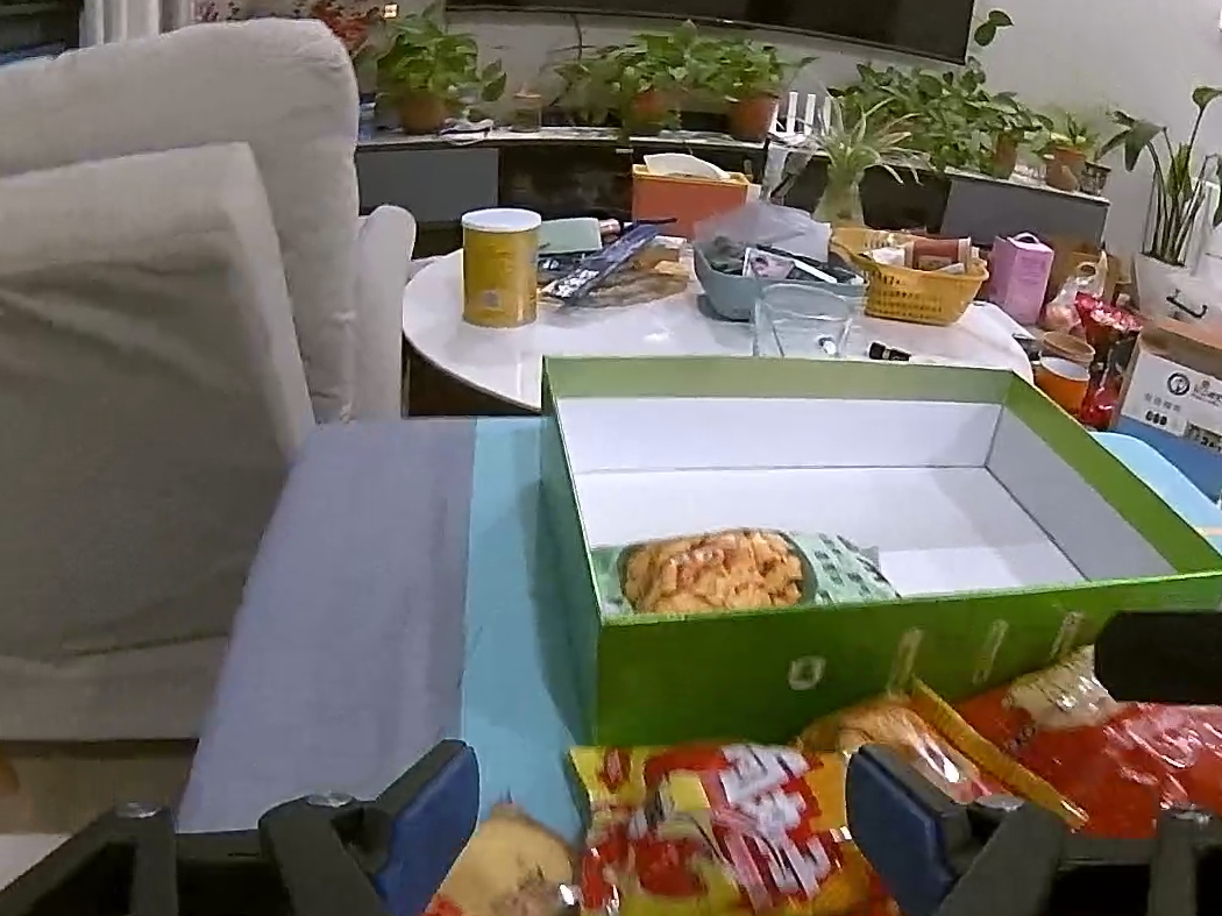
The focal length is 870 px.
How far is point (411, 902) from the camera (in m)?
0.105
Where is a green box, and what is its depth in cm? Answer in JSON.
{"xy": [867, 667], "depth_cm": 29.6}
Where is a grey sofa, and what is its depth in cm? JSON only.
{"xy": [16, 335], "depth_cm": 36.7}
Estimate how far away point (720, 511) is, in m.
0.444
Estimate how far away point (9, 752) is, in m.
0.816
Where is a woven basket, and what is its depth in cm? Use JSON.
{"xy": [924, 282], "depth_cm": 98.2}
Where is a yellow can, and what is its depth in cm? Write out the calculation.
Location: (498, 267)
Edge pixels: (463, 268), (538, 268)
Size in pixels = 538 - 463 = 75 px
Real size ≈ 8.0 cm
Depth = focal length · real size / size in pixels = 870 · 8.0 / 75 = 92.8 cm
